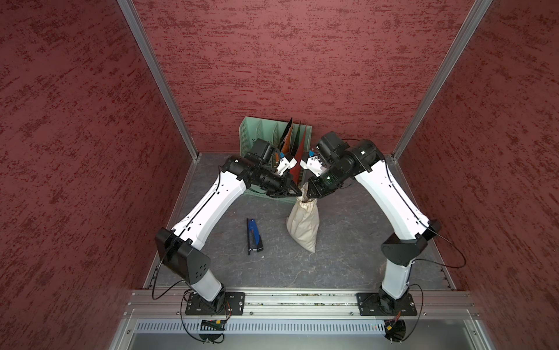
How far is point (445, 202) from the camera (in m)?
0.902
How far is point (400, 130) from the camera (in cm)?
114.3
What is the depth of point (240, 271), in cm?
82.6
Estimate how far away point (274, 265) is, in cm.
84.3
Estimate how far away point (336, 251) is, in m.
0.882
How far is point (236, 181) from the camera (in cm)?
50.3
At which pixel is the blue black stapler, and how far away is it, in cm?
(254, 243), 87.2 cm
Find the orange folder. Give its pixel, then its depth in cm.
(287, 140), 86.2 cm
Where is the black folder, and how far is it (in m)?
(282, 141), 0.851 m
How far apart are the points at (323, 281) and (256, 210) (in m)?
0.420
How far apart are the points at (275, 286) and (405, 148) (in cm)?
99.7
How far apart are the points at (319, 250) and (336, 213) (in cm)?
19.8
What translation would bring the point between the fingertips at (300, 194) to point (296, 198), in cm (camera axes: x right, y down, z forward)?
-1.3, 1.1, -1.8
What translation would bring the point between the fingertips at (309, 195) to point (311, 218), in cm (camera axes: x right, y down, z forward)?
1.4, 8.6, 5.7
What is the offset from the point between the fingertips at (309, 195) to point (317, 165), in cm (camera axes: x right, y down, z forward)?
1.7, -9.9, -6.3
